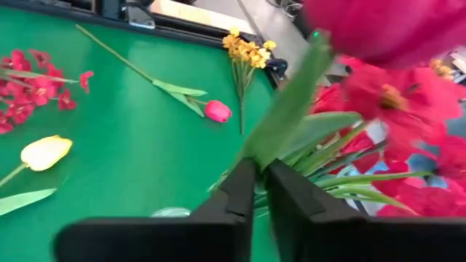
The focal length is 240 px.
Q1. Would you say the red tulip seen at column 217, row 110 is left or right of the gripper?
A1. Left.

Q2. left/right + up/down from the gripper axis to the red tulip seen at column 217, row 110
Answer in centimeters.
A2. Left 3.7 centimeters / down 6.3 centimeters.

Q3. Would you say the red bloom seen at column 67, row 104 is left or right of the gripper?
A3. Left.

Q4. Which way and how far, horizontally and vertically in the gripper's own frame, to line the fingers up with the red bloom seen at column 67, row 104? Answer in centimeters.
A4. Left 25.5 centimeters / down 3.1 centimeters.

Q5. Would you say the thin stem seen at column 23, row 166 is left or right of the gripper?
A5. Left.

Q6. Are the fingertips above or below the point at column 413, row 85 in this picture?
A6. Below.

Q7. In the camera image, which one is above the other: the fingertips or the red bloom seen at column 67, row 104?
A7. The red bloom seen at column 67, row 104.

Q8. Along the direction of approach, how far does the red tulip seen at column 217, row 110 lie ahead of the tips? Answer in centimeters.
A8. 32.3 centimeters.

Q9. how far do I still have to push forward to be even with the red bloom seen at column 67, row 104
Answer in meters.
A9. 0.241 meters.

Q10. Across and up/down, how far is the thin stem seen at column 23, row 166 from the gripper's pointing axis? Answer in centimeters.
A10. Left 25.5 centimeters / down 8.1 centimeters.

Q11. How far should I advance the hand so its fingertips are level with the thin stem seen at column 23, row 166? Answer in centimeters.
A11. 14.4 centimeters.

